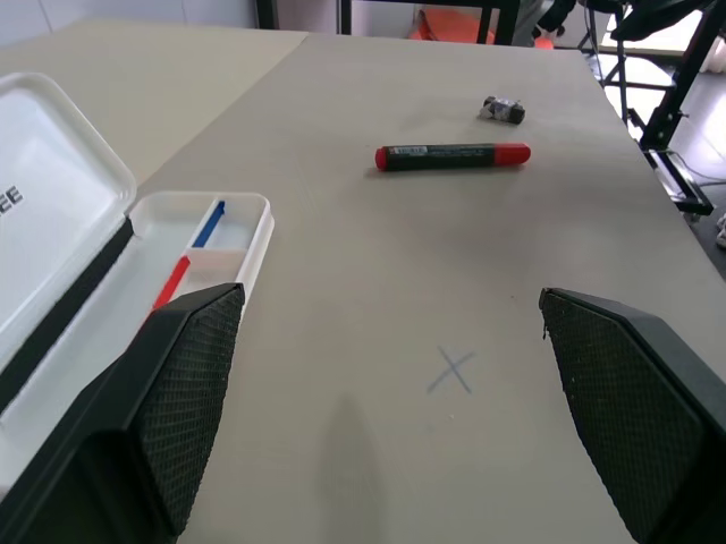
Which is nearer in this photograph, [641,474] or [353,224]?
[641,474]

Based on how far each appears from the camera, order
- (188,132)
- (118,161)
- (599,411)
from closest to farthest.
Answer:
(599,411)
(118,161)
(188,132)

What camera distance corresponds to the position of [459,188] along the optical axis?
338 mm

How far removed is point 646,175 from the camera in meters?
0.368

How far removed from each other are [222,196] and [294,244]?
58 millimetres

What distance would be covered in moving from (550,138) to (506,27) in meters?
0.825

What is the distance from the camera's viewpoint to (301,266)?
0.256 m

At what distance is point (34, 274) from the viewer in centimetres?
21.5

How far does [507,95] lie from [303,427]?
449 mm

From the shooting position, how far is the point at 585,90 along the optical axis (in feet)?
1.713

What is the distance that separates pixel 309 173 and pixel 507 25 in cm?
97.3

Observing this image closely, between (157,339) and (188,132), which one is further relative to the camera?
(188,132)

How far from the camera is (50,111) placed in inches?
9.17

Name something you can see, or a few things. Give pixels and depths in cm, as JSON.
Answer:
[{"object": "faint pencilled cross", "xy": [453, 370], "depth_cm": 21.0}]

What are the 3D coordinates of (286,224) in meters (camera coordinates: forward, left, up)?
(0.288, 0.048, 0.031)

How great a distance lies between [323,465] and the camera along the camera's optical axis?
17.2 cm

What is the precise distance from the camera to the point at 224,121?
42.4cm

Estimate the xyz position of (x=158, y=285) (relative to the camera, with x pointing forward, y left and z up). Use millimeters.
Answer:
(247, 113, -6)
